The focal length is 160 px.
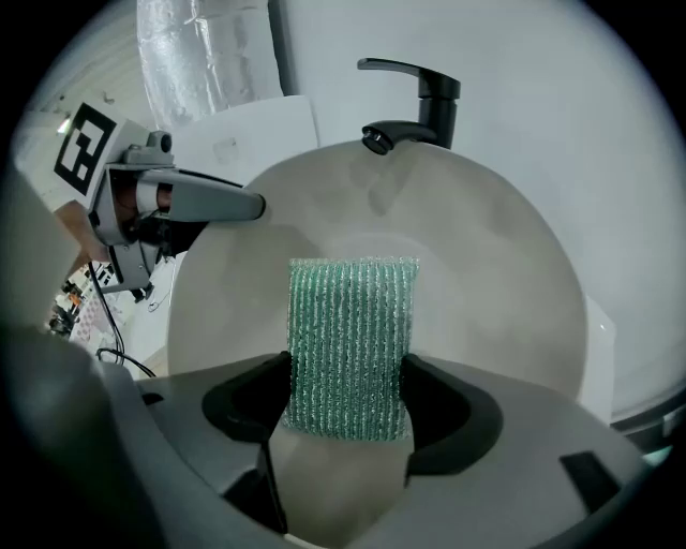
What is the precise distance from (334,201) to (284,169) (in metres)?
0.061

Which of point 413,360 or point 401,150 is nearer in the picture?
point 413,360

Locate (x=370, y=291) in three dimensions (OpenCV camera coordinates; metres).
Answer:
(0.013, 0.009, 0.085)

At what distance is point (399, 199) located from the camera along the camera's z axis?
0.163 m

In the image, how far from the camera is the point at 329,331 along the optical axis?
8.3 centimetres

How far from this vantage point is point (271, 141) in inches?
13.09

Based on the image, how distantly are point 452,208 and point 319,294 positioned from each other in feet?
0.500

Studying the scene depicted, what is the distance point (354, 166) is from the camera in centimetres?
15.1

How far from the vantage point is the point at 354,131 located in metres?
0.310

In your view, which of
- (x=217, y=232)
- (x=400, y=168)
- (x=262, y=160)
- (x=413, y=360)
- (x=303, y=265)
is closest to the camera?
(x=413, y=360)

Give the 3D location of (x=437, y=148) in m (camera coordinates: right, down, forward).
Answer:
(0.087, -0.119, 0.117)

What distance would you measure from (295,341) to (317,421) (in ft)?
0.161

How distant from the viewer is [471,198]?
0.405 feet

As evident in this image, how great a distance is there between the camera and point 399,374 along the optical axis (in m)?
0.075

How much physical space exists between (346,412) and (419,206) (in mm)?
186

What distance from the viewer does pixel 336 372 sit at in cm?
7.7

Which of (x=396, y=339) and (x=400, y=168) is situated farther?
(x=400, y=168)
